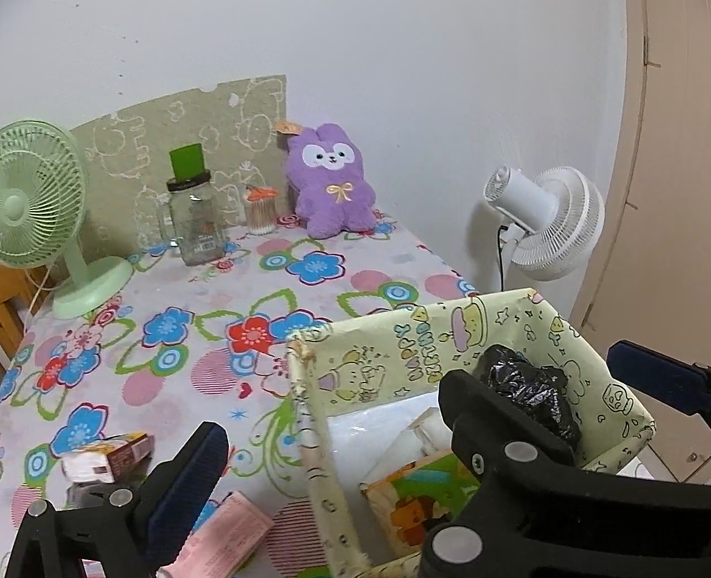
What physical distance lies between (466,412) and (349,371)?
15.4 centimetres

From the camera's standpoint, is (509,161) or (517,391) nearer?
(517,391)

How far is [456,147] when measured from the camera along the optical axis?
2.390 ft

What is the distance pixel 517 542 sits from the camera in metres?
0.038

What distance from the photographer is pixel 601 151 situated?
847 millimetres

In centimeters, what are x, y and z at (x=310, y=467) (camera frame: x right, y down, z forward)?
(-2.1, 7.8, 13.6)

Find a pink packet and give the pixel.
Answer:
[227, 541]

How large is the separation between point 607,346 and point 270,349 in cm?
125.0

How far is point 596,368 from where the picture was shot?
7.18 inches

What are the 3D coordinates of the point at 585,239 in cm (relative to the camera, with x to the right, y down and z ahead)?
(46.5, -11.5, 58.5)

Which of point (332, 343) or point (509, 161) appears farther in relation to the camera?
point (509, 161)

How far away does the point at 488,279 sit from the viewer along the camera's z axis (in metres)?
0.982

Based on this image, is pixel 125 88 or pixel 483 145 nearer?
pixel 125 88

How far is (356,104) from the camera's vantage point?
2.000 feet

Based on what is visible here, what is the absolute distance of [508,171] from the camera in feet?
2.114

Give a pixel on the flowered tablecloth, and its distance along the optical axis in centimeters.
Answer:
(262, 295), 43.1 centimeters

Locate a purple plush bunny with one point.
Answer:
(331,177)

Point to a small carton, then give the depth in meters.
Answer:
(107, 455), 0.169 meters

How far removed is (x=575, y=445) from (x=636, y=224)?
3.495 ft

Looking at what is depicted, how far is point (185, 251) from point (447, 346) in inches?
16.88

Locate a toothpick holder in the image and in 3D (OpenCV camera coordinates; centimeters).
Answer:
(262, 209), at (-16.1, -13.9, 56.9)

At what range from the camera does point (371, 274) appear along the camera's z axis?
462 mm

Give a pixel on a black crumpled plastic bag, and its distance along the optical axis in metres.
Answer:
[534,390], 0.203 metres
